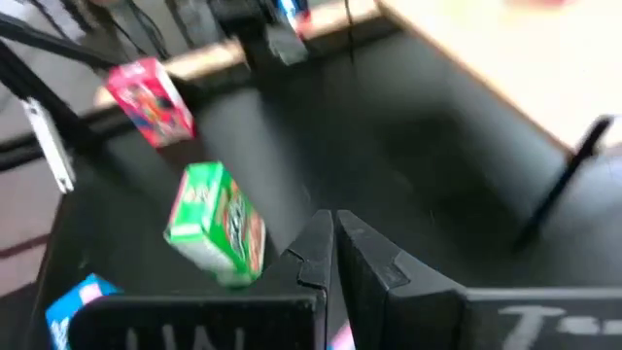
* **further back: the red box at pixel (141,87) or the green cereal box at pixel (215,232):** The red box
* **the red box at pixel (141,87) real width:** 8.1 centimetres
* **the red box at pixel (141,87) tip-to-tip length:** 13.1 centimetres
